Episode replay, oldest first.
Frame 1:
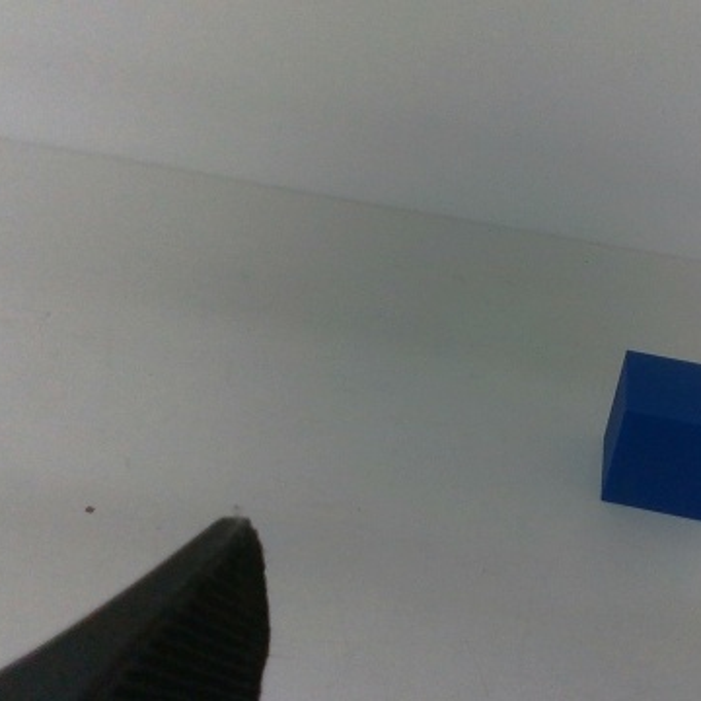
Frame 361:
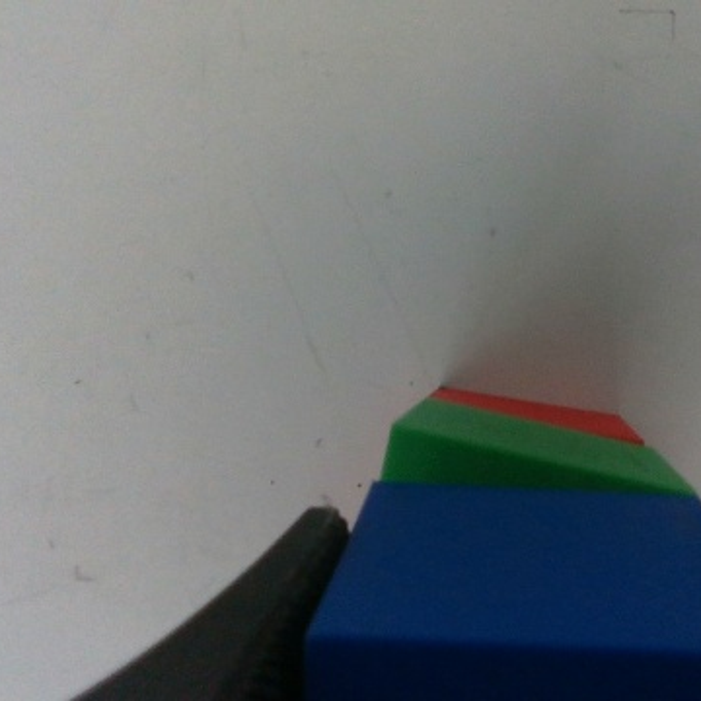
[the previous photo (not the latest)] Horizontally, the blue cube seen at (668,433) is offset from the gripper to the right.
